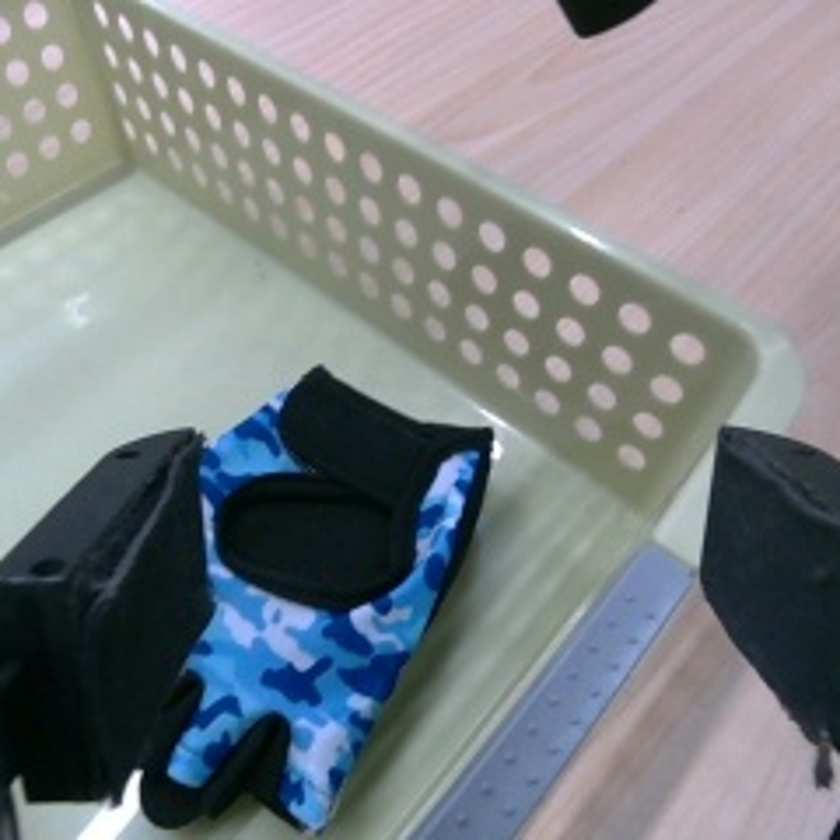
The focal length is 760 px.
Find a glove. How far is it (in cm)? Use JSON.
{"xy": [341, 484], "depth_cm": 21.5}
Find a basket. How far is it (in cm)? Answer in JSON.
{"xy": [152, 236], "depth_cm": 30.7}
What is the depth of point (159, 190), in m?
0.322
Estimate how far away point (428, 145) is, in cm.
21.2
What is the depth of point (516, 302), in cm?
21.8
